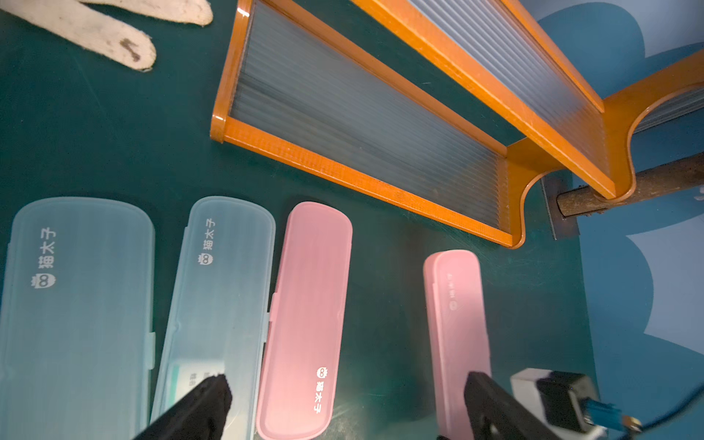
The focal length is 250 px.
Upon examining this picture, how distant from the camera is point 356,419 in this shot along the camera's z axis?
26.9 centimetres

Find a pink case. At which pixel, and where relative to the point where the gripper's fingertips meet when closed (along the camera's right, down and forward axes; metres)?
(308, 305), offset (-0.039, 0.014, 0.152)

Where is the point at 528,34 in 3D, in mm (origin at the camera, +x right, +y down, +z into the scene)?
(197, -208, 269)

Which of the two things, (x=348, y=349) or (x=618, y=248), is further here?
(x=618, y=248)

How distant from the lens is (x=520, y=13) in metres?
0.256

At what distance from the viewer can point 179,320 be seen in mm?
197

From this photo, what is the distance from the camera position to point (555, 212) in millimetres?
570

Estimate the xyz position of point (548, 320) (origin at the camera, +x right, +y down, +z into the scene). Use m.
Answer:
(0.406, 0.157, 0.495)

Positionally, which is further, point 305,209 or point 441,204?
point 441,204

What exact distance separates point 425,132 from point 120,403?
0.436m

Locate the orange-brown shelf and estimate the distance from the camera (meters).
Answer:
(362, 175), 0.297 meters

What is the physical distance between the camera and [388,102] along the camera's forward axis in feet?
1.137

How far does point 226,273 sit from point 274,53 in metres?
0.228

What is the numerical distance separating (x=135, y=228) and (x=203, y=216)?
47 millimetres

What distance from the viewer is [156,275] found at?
0.202 m

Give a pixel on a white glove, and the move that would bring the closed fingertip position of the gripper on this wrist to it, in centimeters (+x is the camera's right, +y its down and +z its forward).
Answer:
[114, 34], offset (-19.7, -21.2, 11.3)

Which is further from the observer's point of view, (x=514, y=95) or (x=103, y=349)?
(x=514, y=95)

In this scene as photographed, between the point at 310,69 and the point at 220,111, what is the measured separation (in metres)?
0.133

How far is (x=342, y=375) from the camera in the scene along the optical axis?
267 millimetres

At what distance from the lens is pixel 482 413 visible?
0.080 m
